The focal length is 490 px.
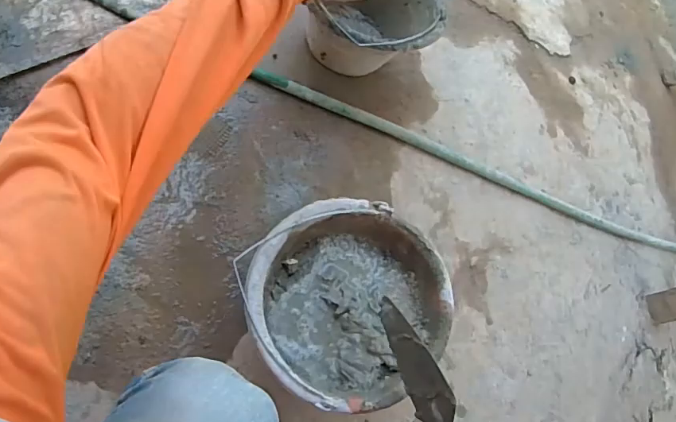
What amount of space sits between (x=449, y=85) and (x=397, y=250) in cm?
45.9

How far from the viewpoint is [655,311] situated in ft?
3.062

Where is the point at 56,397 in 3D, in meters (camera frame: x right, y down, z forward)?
(-0.119, 0.077, 0.170)

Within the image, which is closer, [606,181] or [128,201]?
[128,201]

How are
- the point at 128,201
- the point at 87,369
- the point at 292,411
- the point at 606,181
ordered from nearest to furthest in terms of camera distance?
the point at 128,201 < the point at 87,369 < the point at 292,411 < the point at 606,181

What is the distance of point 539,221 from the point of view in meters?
0.915

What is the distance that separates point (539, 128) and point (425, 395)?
72.2 cm

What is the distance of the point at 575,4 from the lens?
4.080 ft

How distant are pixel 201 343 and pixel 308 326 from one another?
6.65 inches

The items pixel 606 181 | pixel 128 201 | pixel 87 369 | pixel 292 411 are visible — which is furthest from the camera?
pixel 606 181

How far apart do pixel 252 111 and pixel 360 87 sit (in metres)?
0.206

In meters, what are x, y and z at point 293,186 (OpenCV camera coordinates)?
(-0.069, -0.038, 0.755)

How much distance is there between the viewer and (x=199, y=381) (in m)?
0.329

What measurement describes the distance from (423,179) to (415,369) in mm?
415

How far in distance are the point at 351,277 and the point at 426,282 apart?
0.319 feet

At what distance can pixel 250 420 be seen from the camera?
324 mm

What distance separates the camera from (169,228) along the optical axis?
0.673 meters

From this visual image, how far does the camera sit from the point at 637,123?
3.780ft

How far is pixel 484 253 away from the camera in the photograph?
33.26 inches

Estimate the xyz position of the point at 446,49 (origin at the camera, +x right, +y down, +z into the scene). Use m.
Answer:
(0.228, -0.341, 0.972)

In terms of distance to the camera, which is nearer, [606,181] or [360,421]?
[360,421]

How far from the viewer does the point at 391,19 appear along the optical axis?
0.881 m
